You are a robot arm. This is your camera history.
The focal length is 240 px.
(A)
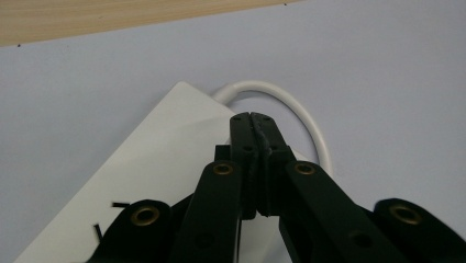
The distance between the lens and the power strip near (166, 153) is 117 millimeters.
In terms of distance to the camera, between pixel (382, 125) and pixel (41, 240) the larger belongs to pixel (382, 125).
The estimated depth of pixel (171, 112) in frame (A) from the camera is 127 millimeters.
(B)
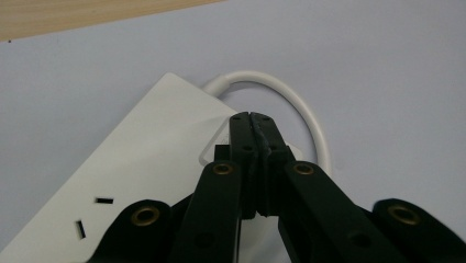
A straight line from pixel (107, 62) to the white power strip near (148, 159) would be 87 millimeters long.
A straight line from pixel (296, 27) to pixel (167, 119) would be 126 millimeters long.
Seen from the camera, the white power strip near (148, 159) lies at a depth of 111 millimeters.
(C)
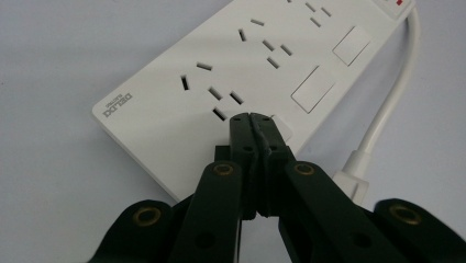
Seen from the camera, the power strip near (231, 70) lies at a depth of 127 millimeters.
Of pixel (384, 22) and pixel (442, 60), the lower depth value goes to pixel (384, 22).
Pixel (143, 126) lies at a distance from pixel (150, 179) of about 33 millimeters.
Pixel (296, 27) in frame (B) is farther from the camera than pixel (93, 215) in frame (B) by 81 millimeters.
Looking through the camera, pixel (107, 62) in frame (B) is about 157 millimeters away.
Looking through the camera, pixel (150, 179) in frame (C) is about 127 millimeters away.
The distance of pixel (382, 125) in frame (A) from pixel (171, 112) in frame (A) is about 146 millimeters.
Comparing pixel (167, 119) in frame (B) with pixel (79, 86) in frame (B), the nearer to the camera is pixel (167, 119) in frame (B).
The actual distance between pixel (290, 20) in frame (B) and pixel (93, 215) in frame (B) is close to 181 millimeters.
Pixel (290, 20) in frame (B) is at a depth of 184 millimeters.
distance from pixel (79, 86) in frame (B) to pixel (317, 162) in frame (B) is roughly 154 millimeters
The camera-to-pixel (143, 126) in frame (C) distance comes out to 110 millimeters.
